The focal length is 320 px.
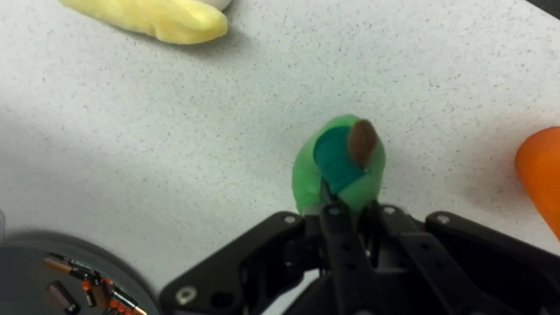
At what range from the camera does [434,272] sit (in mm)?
86

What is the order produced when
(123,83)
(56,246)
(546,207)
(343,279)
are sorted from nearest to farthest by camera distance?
(343,279) → (546,207) → (123,83) → (56,246)

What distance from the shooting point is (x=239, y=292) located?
0.288 ft

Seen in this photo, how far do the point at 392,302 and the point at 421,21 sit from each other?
207 mm

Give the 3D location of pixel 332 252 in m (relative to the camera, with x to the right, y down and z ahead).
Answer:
(0.015, 0.028, 0.095)

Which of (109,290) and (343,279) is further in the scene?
(109,290)

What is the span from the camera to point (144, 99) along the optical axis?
281 millimetres

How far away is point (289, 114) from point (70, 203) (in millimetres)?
258

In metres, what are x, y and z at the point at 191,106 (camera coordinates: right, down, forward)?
(-0.078, -0.045, 0.277)

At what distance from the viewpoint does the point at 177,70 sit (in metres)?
0.265

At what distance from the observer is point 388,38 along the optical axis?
0.233 metres

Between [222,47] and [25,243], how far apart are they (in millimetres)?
296

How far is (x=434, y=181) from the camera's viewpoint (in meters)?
0.276

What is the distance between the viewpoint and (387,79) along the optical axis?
0.245m

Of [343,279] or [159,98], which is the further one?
[159,98]

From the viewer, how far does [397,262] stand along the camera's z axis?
0.102 meters

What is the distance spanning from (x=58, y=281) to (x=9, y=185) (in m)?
0.123

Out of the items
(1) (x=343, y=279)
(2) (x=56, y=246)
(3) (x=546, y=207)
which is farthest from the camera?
(2) (x=56, y=246)

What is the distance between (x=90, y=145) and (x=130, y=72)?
3.55 inches

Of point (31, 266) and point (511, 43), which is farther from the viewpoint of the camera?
point (31, 266)

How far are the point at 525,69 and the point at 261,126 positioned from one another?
200mm

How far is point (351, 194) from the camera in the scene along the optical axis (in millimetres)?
143

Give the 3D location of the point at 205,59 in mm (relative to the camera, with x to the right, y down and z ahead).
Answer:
(-61, -79, 258)
